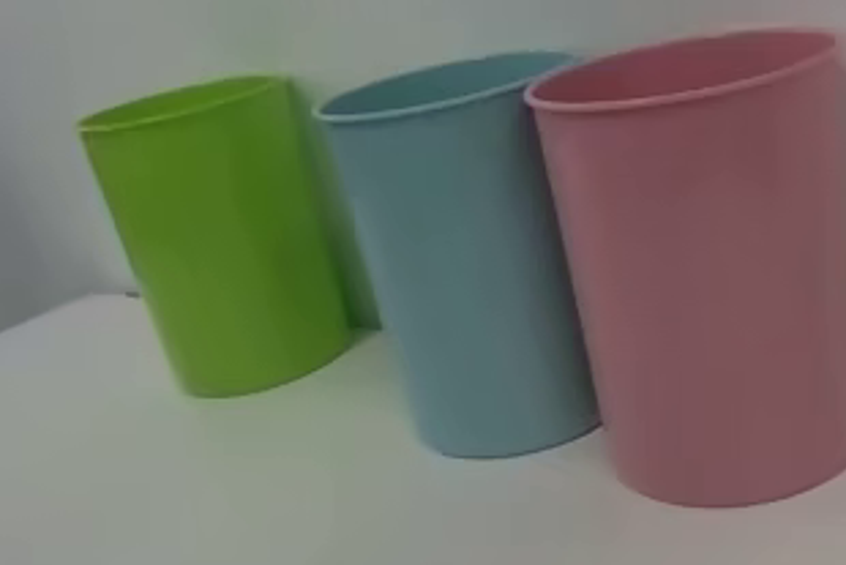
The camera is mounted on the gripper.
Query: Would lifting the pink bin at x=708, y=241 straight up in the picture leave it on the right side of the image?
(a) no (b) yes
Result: (b)
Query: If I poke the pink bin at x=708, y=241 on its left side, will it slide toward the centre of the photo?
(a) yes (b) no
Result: (b)
